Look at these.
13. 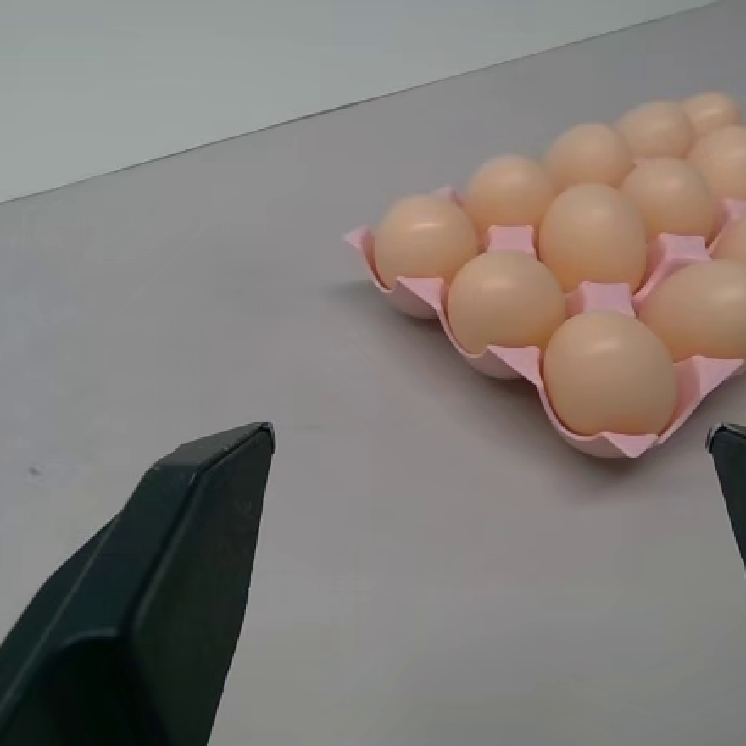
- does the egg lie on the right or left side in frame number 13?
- right
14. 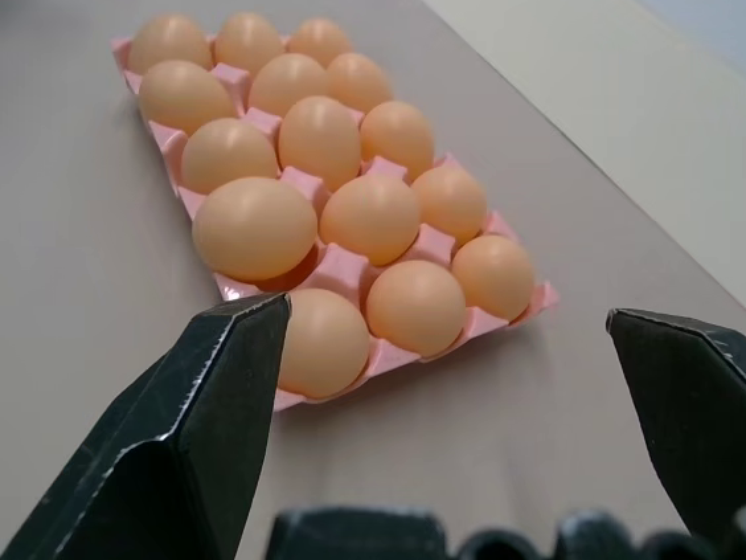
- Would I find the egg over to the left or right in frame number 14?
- left
